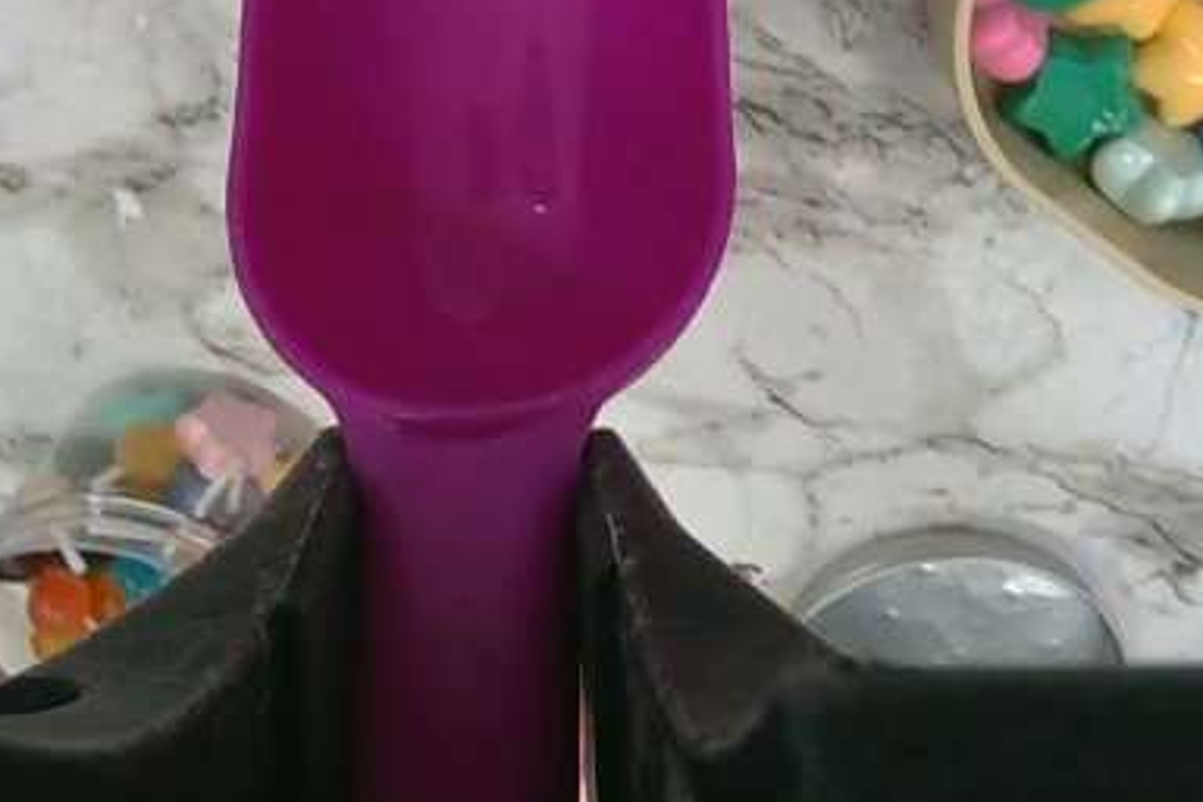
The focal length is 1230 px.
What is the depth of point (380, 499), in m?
0.129
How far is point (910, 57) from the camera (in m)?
0.240
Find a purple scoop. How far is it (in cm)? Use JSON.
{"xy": [480, 192], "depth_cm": 14.8}
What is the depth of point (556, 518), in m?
0.128
